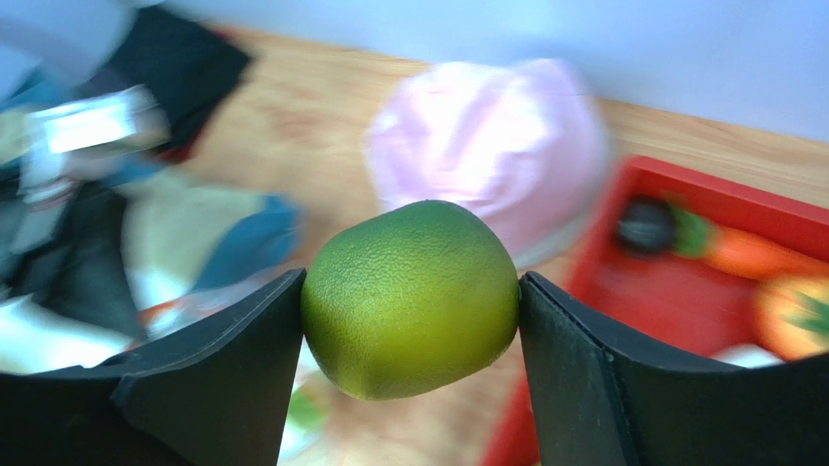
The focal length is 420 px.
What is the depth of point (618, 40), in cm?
41.8
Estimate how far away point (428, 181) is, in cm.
40.5
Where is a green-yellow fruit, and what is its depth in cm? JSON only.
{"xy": [410, 288], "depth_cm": 11.5}
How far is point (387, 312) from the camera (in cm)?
11.4
